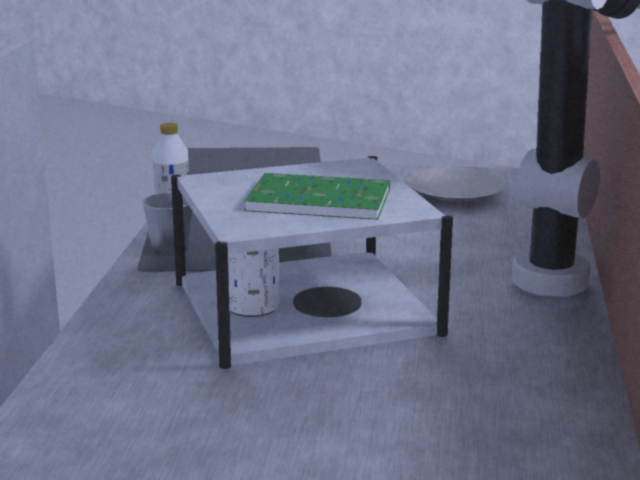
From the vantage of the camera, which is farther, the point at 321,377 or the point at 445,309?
the point at 445,309

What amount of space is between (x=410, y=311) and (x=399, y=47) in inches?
111.61

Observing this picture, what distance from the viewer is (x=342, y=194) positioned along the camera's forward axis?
1519 mm

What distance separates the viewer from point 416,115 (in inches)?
170.80

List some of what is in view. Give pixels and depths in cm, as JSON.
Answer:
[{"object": "can", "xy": [254, 282], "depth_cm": 153.2}, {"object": "book", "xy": [318, 196], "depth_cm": 151.1}]

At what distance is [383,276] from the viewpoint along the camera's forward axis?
5.533ft

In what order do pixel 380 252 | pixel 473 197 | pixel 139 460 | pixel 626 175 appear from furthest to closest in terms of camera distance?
pixel 473 197
pixel 380 252
pixel 626 175
pixel 139 460

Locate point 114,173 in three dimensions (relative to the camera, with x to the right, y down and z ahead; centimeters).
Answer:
(-74.2, -24.0, 413.9)

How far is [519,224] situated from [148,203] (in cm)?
62.1

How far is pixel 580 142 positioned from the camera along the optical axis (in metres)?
1.60

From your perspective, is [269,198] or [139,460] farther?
[269,198]

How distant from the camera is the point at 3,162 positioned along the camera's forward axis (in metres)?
2.15

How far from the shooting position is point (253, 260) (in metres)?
1.52

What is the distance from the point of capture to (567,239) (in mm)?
1647

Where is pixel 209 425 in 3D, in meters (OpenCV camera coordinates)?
(-0.127, 0.213, 1.319)

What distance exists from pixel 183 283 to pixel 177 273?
1.8 cm

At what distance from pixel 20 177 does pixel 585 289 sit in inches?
44.94

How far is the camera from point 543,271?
65.14 inches
